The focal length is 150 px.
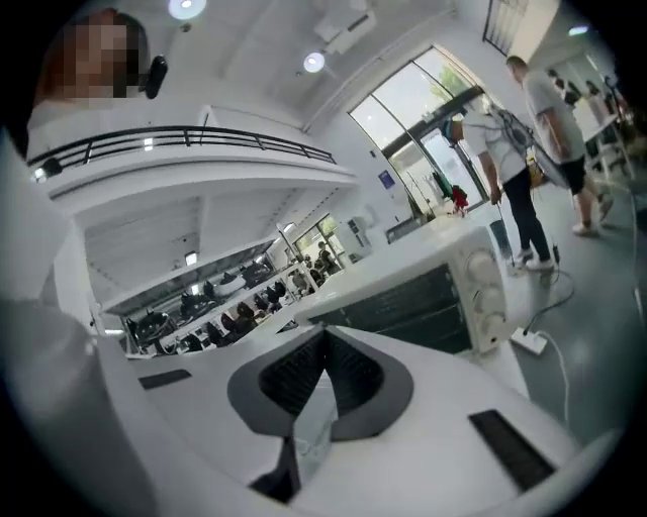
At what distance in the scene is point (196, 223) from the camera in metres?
2.161

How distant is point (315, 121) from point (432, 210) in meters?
4.295

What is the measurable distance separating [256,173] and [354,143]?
3.416 m

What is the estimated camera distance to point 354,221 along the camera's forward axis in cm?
442.1

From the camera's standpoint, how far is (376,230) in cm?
417.7

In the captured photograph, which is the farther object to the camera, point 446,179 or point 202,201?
point 446,179

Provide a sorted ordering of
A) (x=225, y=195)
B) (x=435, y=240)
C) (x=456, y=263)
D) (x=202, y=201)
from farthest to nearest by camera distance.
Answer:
1. (x=225, y=195)
2. (x=202, y=201)
3. (x=435, y=240)
4. (x=456, y=263)

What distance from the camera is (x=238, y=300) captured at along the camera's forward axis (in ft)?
4.036

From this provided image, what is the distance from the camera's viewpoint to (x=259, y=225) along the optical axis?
3918 mm

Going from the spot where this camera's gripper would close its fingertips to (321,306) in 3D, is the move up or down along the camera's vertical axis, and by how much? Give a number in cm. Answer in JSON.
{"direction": "down", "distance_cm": 6.2}

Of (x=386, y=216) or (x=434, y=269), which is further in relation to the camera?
(x=386, y=216)

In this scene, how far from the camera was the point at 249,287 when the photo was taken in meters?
1.423

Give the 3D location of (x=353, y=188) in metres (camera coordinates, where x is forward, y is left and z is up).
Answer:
(4.325, -0.792, 1.934)

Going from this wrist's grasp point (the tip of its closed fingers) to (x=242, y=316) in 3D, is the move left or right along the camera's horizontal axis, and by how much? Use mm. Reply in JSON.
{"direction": "left", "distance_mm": 1071}

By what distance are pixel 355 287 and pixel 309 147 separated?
4326mm

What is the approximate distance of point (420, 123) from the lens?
9.322 ft

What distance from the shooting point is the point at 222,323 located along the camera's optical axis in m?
1.526

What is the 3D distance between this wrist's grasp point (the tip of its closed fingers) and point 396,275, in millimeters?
182

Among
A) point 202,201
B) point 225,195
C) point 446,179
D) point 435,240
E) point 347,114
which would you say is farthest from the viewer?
point 347,114

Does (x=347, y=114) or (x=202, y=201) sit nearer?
(x=202, y=201)

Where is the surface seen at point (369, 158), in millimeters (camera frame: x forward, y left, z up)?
(3794, -1193, 2660)

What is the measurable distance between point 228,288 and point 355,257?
3.907 meters

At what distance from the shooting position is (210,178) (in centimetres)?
132.3

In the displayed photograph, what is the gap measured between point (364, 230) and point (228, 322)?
3.934m

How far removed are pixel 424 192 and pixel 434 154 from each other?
102.0 cm

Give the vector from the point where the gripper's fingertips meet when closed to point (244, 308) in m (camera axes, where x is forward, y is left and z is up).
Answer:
(1.643, 1.045, -0.655)

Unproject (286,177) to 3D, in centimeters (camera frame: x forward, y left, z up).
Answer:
(218.1, 61.9, 117.3)
